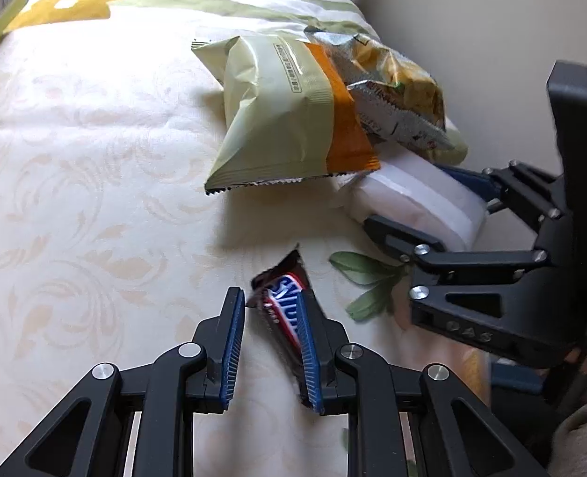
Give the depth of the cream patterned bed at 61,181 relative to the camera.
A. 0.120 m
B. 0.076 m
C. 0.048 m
A. 0.120 m
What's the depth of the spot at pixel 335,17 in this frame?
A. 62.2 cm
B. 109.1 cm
A. 62.2 cm
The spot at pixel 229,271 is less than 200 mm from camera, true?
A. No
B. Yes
B. Yes
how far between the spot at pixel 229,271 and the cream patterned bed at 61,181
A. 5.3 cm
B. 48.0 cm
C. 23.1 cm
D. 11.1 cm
D. 11.1 cm
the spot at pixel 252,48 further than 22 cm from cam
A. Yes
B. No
B. No
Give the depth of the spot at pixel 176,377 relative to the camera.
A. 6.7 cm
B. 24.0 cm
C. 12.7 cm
A. 6.7 cm
